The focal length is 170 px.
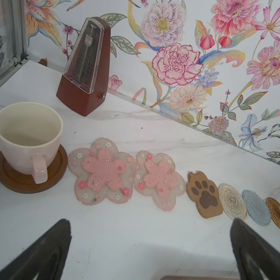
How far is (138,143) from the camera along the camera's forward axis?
0.468 metres

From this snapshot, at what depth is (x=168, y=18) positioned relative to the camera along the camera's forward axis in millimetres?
434

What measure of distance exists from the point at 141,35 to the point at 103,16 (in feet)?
0.360

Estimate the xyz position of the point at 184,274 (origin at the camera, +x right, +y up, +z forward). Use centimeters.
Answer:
(8.4, -23.6, 31.1)

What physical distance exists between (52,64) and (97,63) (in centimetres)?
24.7

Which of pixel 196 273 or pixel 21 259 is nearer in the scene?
pixel 21 259

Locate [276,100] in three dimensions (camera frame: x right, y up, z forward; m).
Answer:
(0.515, 0.139, 0.585)

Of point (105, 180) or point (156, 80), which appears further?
point (156, 80)

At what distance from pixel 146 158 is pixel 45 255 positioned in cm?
37.4

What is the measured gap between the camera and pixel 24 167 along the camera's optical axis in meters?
0.264

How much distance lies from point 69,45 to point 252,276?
1.935 ft

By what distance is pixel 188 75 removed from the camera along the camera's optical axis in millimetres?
540

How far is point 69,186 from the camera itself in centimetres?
33.2

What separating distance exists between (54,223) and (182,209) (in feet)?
0.901

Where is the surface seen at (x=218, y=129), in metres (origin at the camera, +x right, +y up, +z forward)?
(0.343, 0.045, 0.694)

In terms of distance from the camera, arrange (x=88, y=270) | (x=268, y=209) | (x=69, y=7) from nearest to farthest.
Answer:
1. (x=88, y=270)
2. (x=69, y=7)
3. (x=268, y=209)

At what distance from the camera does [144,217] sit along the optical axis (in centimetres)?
35.4

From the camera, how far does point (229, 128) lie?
0.691m

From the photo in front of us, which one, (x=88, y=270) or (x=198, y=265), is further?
(x=198, y=265)

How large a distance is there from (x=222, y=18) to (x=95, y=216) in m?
0.546

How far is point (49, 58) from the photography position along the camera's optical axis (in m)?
0.525

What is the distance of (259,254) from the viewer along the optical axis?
7.0cm

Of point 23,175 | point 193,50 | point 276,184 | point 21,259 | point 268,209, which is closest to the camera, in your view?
point 21,259
